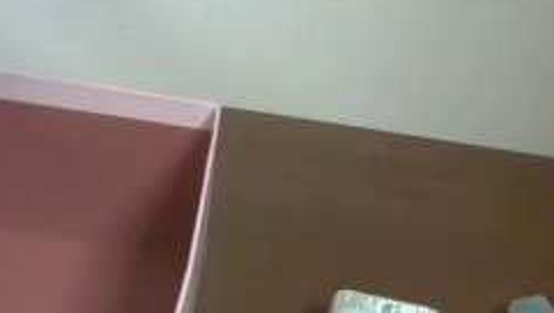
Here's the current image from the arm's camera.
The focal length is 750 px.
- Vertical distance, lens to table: 248 mm
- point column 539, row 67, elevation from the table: 79 mm
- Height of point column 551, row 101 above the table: 51 mm
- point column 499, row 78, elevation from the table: 63 mm
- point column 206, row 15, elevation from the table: 71 mm
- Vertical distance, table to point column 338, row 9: 94 mm
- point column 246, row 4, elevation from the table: 85 mm
